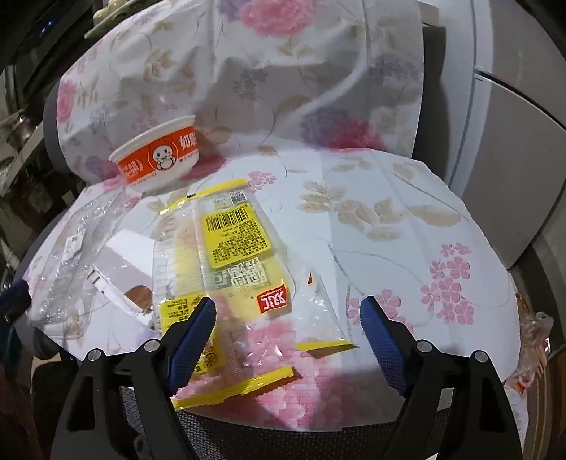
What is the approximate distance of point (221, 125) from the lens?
32.1 cm

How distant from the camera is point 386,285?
0.441 feet

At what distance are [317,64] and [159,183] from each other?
0.860 ft

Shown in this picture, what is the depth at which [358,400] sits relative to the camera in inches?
3.40

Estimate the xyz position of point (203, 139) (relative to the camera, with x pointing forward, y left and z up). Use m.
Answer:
(0.334, 0.132, 0.152)

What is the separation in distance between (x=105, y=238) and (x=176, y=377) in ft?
0.81

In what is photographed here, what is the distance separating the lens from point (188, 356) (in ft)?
0.24

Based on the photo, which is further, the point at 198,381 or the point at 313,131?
the point at 313,131

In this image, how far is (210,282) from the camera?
14.8 centimetres

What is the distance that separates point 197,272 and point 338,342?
10.9 cm

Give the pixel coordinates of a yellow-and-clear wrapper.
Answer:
(233, 249)

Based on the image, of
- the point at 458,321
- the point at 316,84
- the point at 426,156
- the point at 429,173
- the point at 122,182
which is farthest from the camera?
the point at 426,156

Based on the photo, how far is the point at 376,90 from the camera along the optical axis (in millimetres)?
247

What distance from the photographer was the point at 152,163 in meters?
0.23

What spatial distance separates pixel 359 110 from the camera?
0.906 ft

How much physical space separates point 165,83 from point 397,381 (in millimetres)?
413

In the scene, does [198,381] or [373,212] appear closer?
[198,381]

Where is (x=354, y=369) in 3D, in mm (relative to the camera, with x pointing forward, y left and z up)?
(100, -39, -76)
